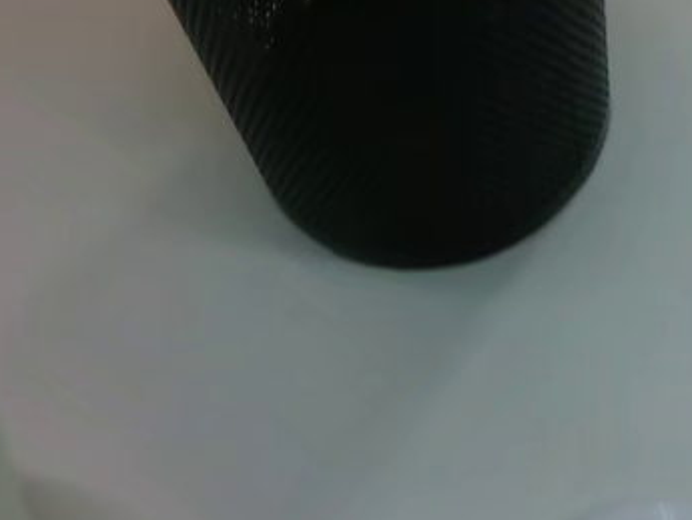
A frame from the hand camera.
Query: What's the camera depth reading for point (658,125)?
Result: approx. 26 cm
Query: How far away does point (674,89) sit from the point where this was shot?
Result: approx. 26 cm
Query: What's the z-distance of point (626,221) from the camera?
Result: approx. 25 cm
